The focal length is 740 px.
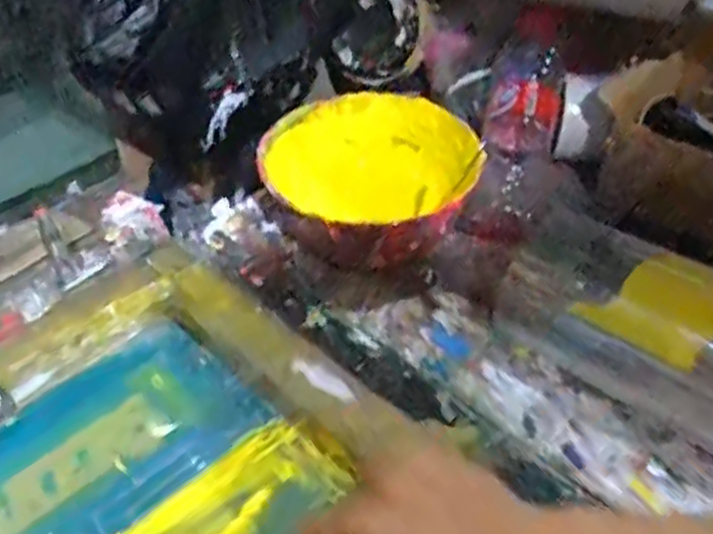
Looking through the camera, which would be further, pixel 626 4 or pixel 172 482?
pixel 626 4

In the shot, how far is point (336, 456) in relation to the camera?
0.47m

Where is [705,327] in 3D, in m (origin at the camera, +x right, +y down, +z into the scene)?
(0.249, 0.043, 0.530)

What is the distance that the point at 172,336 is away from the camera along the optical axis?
0.55 meters

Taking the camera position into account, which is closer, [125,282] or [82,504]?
[82,504]

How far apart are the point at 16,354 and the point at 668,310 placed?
18.01 inches

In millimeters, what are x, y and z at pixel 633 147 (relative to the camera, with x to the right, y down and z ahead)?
(227, -99, 610)

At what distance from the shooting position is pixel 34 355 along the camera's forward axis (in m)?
0.50

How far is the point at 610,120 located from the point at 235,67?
0.33 meters

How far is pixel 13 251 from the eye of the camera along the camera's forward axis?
62.1 centimetres

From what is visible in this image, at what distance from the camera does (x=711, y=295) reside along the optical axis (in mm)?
513

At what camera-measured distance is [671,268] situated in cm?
52.4

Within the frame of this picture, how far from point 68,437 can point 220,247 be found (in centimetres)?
21.6

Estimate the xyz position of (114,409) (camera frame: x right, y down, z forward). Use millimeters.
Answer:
(-164, 97, 505)

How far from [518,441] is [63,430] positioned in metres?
0.30

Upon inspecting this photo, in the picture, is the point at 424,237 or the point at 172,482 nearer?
the point at 172,482

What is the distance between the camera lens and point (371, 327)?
0.56 m

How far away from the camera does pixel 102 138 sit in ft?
2.72

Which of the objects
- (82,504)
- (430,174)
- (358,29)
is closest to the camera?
(82,504)

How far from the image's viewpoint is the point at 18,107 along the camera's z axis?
78.2 cm

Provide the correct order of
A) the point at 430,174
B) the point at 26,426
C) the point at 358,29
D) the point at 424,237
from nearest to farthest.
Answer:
the point at 26,426
the point at 424,237
the point at 430,174
the point at 358,29

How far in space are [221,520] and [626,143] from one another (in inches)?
16.95

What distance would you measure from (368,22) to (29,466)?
1.781ft
